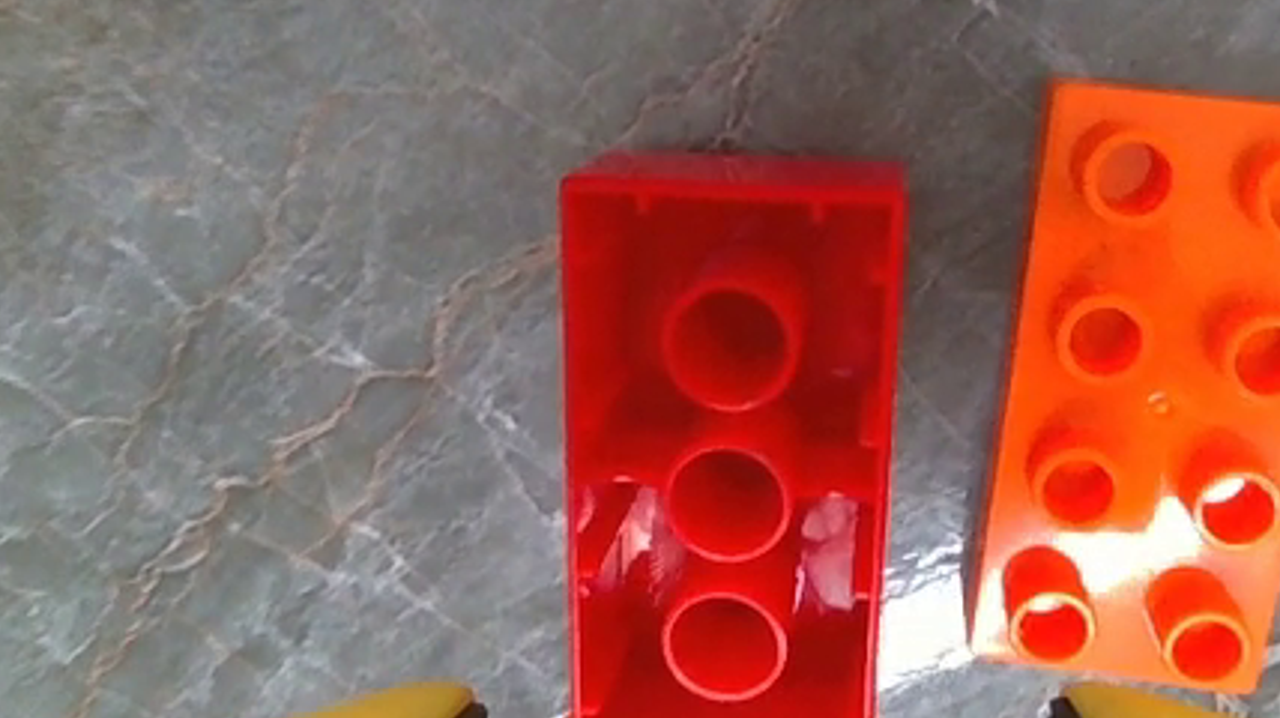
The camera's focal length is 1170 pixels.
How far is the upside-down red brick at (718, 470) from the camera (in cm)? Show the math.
Actual size: about 3.1 cm
Endpoints: (569, 462), (886, 480)
Apparent size = sqrt((886 - 569)^2 + (480 - 462)^2) = 318 px
Distance = focal length * actual size / apparent size = 1170 * 3.1 / 318 = 11.4 cm
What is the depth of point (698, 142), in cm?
12.8
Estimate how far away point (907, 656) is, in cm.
14.1
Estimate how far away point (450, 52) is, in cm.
12.8
